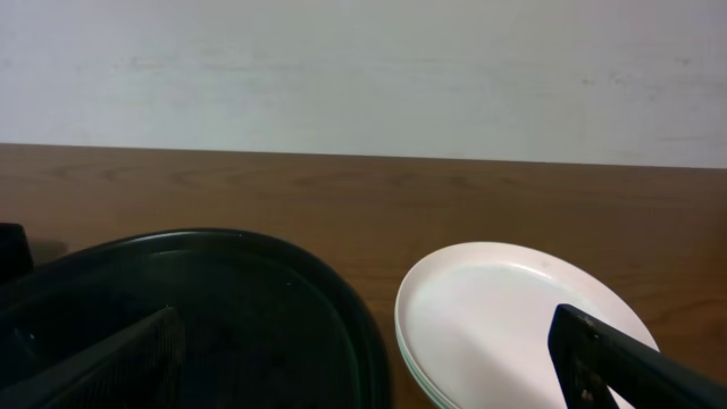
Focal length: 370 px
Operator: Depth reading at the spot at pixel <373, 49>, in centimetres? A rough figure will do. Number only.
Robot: 53
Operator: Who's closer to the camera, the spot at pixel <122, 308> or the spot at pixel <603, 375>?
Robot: spot at pixel <603, 375>
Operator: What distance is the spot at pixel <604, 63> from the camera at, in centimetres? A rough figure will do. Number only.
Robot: 51
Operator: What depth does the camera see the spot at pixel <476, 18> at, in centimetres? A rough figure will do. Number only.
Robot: 50
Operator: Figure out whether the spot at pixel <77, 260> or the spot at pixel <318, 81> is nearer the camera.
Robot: spot at pixel <77, 260>
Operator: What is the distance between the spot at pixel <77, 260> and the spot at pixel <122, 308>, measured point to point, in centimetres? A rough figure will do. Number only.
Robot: 8
